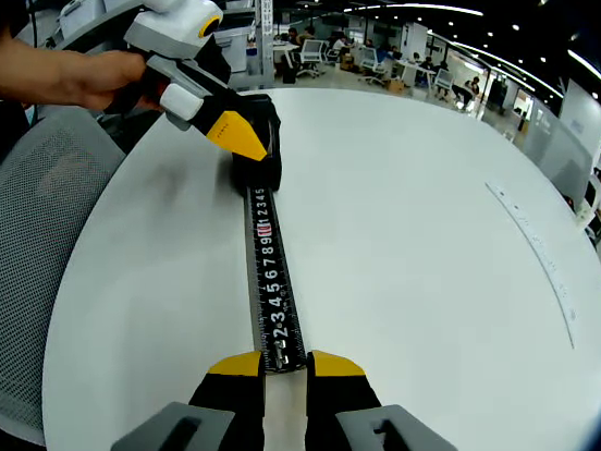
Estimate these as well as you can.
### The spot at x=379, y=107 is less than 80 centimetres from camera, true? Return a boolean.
True

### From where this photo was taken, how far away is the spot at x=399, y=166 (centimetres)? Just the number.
28.1

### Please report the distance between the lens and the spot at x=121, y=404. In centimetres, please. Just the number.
8.1

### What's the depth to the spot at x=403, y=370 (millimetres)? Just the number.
118

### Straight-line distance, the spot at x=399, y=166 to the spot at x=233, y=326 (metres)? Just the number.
0.269

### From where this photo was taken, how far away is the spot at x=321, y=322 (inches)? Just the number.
5.5

